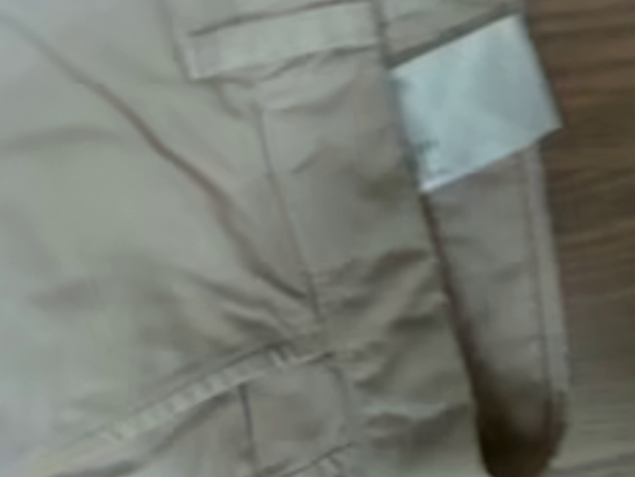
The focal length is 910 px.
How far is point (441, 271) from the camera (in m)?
0.278
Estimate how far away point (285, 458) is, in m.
0.288
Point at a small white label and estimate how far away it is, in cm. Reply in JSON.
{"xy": [477, 104], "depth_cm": 26.4}
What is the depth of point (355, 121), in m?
0.270
